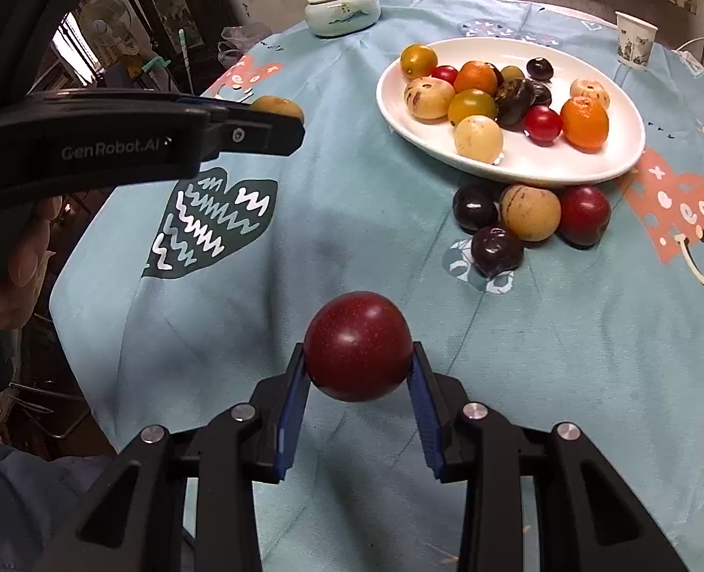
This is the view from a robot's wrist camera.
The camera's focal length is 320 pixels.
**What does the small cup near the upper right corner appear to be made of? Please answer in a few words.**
It appears to be paper.

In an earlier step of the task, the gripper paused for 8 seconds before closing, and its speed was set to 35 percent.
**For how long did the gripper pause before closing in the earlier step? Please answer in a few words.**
8 seconds

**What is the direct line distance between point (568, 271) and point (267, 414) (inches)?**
My estimate is 7.4 in.

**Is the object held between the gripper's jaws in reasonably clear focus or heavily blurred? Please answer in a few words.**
In reasonably clear focus.

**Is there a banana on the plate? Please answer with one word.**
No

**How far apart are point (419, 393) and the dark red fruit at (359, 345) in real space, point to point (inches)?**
Around 1.0 in, point to point.

